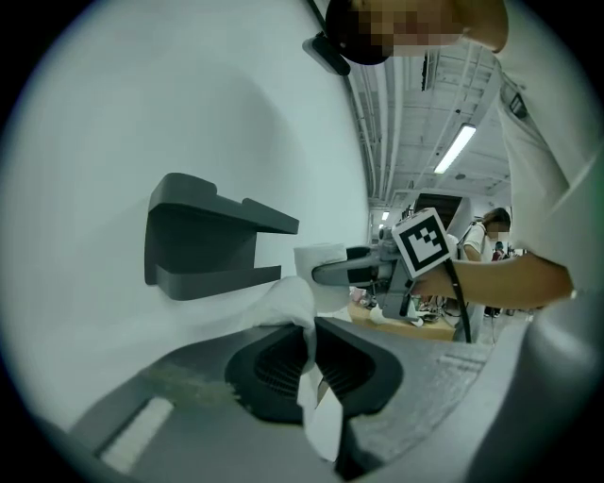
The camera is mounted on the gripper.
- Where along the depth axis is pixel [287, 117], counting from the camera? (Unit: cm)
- 28.5 centimeters
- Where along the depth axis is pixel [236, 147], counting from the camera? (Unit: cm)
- 18.8 centimeters
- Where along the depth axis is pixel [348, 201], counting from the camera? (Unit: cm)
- 102.0 centimeters
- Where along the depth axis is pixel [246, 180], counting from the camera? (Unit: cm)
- 21.8 centimeters
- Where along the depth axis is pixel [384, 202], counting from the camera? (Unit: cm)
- 362.0 centimeters
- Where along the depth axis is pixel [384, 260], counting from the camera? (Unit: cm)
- 16.6 centimeters
